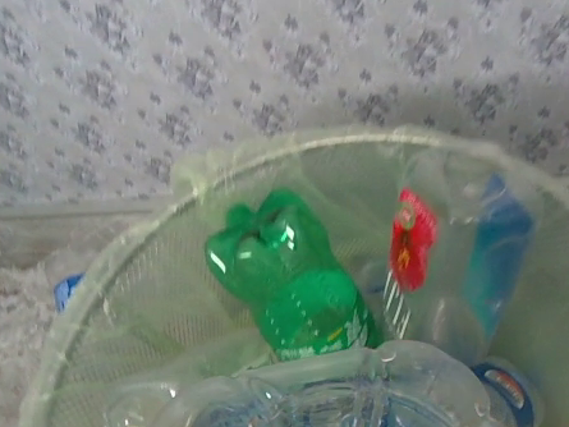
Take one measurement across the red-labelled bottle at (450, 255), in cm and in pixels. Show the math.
Physical size ≈ 5.9 cm
Edge pixels: (392, 237), (516, 277)
Size in the image = √((516 - 392)² + (277 - 237)²) = 130 px
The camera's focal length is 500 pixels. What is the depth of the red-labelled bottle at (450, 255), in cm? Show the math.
Distance from the camera = focal length · physical size / size in the image = 500 · 5.9 / 130 = 22.7 cm
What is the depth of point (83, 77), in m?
0.52
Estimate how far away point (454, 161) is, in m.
0.24
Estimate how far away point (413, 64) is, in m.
0.47
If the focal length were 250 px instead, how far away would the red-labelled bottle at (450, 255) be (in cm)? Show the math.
Distance from the camera = focal length · physical size / size in the image = 250 · 5.9 / 130 = 11.3 cm
